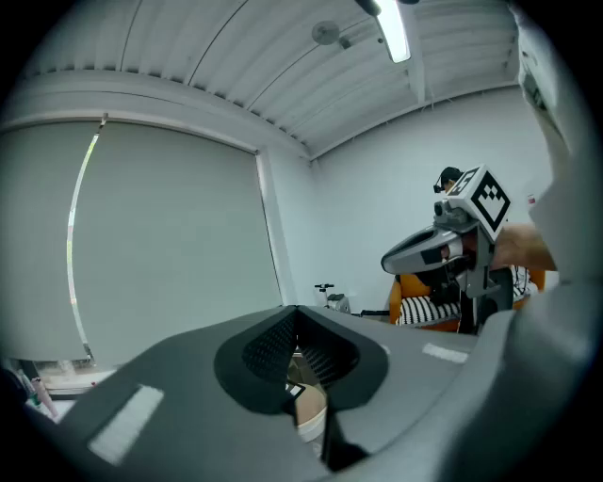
<question>What distance is point (337, 229) from the camera at? Report lengths in cm. Number only.</question>
<answer>219</answer>
<question>Point (367, 140) is less than 400 cm from camera, true?</question>
<answer>yes</answer>
<question>Checking: how far is point (225, 242) from my camera right now? Report lengths in cm. Number only.</question>
<answer>117</answer>
<question>Please tell me the depth of point (393, 295) as seen from the camera. Report lengths in cm. Number only.</question>
<answer>134</answer>
<question>How far from point (337, 229) is point (324, 263)? Report lengths in cm. Number only.</question>
<answer>60</answer>
